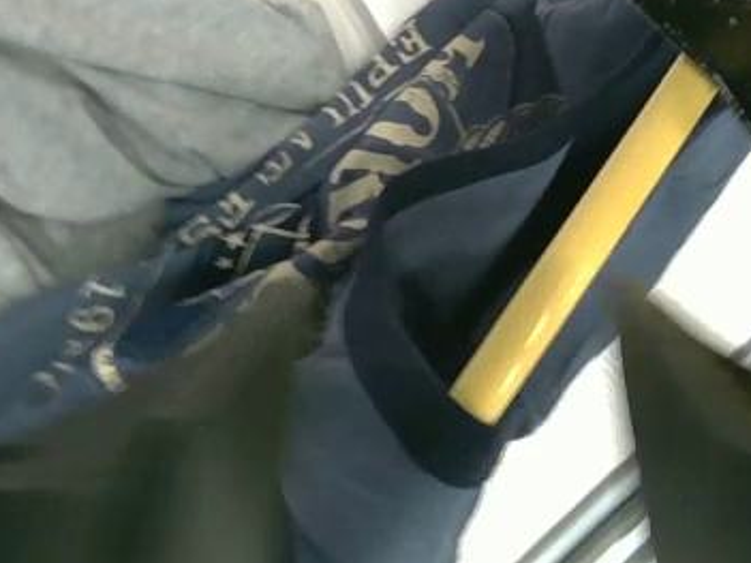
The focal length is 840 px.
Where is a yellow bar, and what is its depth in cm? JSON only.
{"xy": [546, 298], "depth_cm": 18.0}
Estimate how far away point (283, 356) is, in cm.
12.1
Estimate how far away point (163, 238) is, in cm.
36.7
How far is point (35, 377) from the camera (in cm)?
31.9
